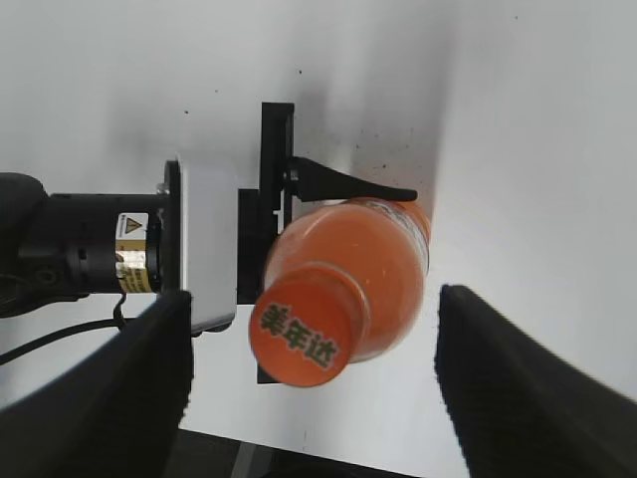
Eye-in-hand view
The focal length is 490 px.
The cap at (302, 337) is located 0.7 cm from the end effector's fingertips.
